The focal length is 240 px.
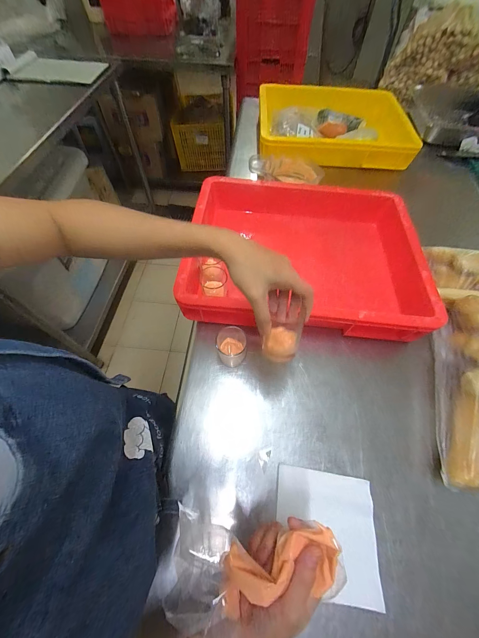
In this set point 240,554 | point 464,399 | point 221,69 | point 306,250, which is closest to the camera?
point 240,554

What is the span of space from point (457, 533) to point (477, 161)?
1065mm

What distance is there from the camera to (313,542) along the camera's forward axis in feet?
0.679

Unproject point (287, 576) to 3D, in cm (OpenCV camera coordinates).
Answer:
(4.0, 21.1, 20.0)

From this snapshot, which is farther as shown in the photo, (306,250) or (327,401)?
(306,250)

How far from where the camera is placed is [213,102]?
193.1 centimetres

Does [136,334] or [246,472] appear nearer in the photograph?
[246,472]

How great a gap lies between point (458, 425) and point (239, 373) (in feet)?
1.066

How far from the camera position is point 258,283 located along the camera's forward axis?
0.250m

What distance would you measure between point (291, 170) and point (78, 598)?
2.688 feet

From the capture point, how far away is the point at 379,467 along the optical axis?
355 mm

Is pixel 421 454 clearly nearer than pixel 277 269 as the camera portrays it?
No

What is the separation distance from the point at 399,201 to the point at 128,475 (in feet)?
2.284

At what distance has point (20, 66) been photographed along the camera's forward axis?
3.047 ft

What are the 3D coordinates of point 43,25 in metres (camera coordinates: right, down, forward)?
(-1.076, -1.614, 1.340)

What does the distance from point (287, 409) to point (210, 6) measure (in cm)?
208.0

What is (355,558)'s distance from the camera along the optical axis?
29.9 centimetres

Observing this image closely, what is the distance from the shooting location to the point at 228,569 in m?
0.210

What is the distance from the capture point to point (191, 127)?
5.542 feet

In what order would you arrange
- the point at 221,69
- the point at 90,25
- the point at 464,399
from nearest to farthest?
the point at 464,399 → the point at 221,69 → the point at 90,25

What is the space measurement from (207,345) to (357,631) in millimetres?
394

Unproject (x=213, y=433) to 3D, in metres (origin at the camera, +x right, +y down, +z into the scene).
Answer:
(-0.040, 0.177, 0.376)

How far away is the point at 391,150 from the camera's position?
2.253 ft
